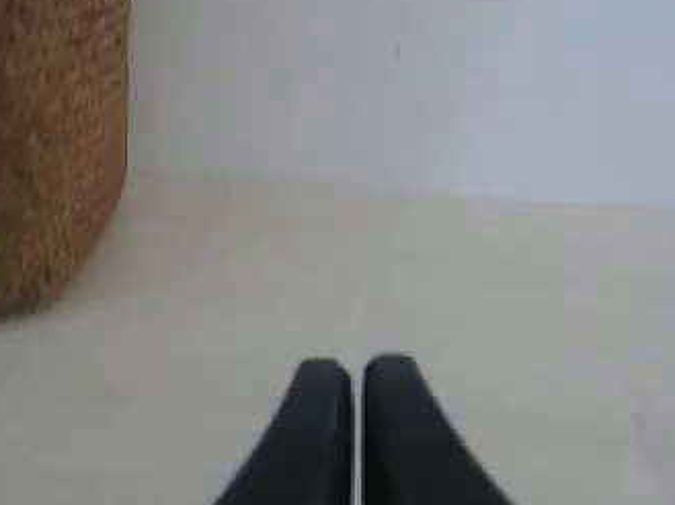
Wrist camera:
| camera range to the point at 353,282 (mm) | 586 |
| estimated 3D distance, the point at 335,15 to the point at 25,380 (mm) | 296 |
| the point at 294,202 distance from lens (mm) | 675 |
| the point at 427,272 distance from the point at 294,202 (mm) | 120 |
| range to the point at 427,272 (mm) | 601 |
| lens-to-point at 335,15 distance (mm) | 637 |
